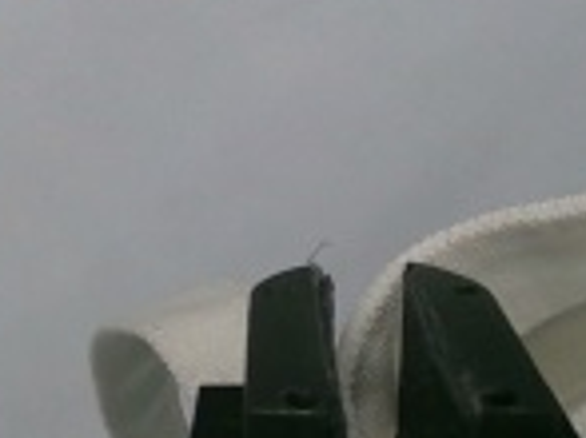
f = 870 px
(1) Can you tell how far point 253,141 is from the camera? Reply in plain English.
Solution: Close to 278 millimetres.
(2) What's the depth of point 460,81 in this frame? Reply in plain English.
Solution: About 292 millimetres.
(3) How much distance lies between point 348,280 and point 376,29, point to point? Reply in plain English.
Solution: Around 98 millimetres.
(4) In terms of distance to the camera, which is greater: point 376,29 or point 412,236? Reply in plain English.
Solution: Point 376,29, I'd say.
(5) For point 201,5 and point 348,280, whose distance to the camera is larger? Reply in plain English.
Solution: Farther: point 201,5
